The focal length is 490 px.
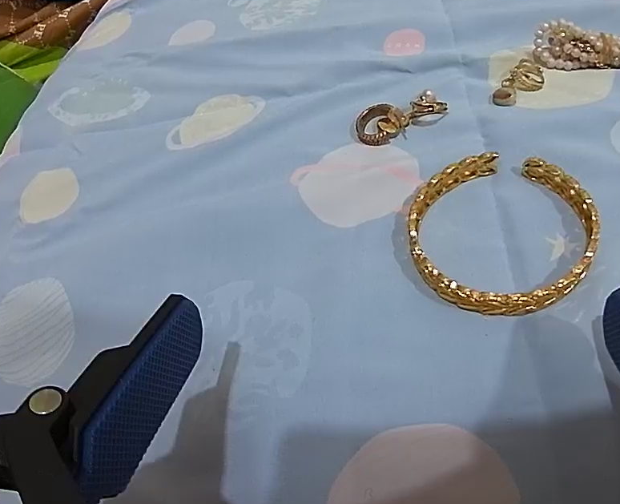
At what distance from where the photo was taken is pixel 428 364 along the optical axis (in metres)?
0.130

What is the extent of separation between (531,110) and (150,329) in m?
0.153

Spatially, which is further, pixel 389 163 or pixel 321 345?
pixel 389 163

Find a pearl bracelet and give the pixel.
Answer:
(607,50)

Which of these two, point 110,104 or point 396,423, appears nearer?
point 396,423

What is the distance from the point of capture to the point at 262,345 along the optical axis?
0.147 m

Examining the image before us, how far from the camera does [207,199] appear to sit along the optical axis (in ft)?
0.604

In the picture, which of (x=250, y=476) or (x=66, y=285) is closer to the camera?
(x=250, y=476)

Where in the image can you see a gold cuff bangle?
(503,235)

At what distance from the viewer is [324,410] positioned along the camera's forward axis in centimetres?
13.1

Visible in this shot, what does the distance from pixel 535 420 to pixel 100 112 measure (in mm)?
239

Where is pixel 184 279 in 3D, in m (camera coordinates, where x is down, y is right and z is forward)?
(0.010, -0.043, 0.167)

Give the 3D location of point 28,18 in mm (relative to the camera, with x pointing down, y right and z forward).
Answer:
(-238, -335, 450)

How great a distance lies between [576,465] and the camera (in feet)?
0.339

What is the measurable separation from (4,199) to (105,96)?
80 mm

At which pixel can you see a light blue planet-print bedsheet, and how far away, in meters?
(319, 78), 0.209 meters

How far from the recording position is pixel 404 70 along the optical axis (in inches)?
7.81

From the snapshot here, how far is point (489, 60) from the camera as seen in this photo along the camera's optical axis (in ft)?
0.619

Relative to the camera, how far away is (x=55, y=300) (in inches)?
6.89

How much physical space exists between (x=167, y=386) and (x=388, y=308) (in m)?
0.068
